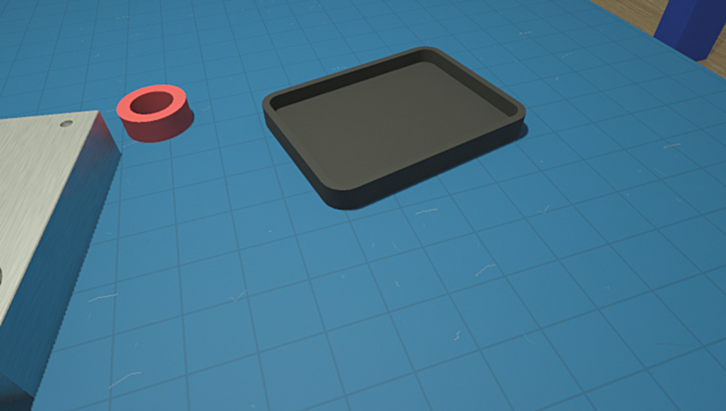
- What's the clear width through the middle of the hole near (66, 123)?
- 8 mm
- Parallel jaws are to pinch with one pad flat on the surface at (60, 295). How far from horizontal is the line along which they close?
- 0 degrees
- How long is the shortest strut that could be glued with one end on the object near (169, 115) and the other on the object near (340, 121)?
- 58 mm
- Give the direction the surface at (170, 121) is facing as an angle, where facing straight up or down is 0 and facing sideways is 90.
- 90 degrees
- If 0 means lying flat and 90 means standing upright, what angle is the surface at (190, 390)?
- 0 degrees
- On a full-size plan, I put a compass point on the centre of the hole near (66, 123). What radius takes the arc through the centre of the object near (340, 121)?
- 216 mm
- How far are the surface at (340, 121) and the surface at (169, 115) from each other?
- 124 mm
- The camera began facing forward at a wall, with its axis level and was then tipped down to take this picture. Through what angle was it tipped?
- 45 degrees
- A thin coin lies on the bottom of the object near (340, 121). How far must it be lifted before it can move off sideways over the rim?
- 12 mm
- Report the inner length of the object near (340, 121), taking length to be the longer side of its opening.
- 153 mm
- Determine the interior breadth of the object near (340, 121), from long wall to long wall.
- 116 mm
